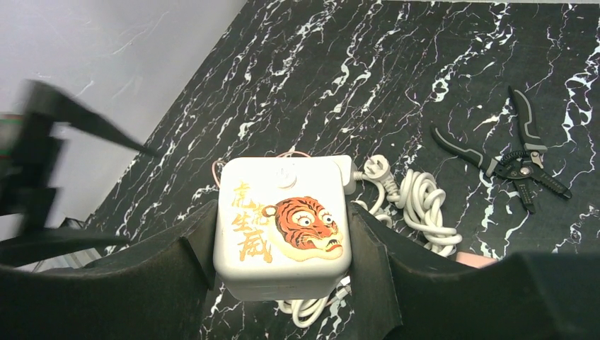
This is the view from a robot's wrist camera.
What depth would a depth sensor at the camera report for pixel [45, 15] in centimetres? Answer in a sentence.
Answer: In this image, the depth of pixel [45, 15] is roughly 55.6cm.
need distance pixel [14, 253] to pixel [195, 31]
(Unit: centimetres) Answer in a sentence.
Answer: Going straight from pixel [14, 253] to pixel [195, 31] covers 70.3cm.
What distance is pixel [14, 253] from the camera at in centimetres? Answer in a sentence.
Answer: As far as I can tell, pixel [14, 253] is 22.6cm from the camera.
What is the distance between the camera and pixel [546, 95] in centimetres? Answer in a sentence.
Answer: In camera coordinates, pixel [546, 95] has a depth of 38.9cm.
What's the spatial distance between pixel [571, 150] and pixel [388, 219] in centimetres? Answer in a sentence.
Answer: The real-world distance between pixel [571, 150] and pixel [388, 219] is approximately 22.4cm.
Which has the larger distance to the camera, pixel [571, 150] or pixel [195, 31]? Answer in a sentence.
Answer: Between pixel [195, 31] and pixel [571, 150], the one that lies farther from the camera is pixel [195, 31].
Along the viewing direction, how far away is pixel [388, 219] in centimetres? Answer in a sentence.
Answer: From where the picture was taken, pixel [388, 219] is about 40.3cm away.
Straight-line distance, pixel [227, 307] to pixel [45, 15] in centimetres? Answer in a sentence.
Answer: The distance from pixel [227, 307] to pixel [45, 15] is 61.2cm.
